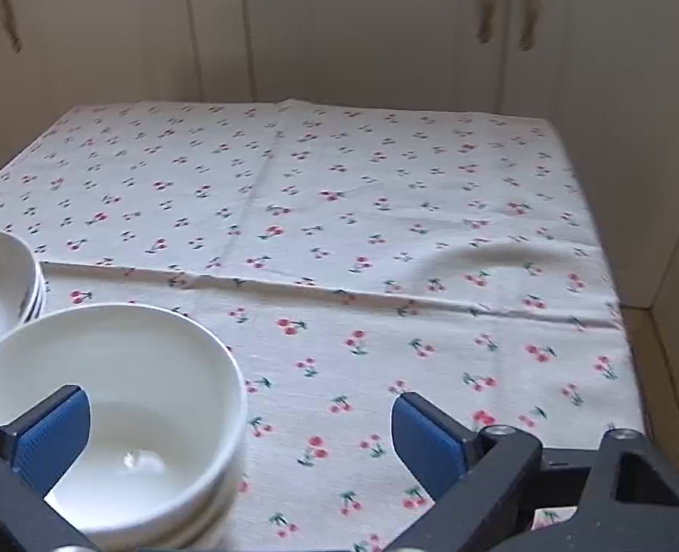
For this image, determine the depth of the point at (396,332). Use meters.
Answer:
0.34 m.
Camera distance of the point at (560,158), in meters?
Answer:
0.50 m.
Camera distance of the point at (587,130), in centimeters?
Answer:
80 cm.
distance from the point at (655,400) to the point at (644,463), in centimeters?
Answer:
96 cm.
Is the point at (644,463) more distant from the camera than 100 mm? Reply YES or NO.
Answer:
NO.
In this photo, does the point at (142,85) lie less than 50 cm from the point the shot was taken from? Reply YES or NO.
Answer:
NO.
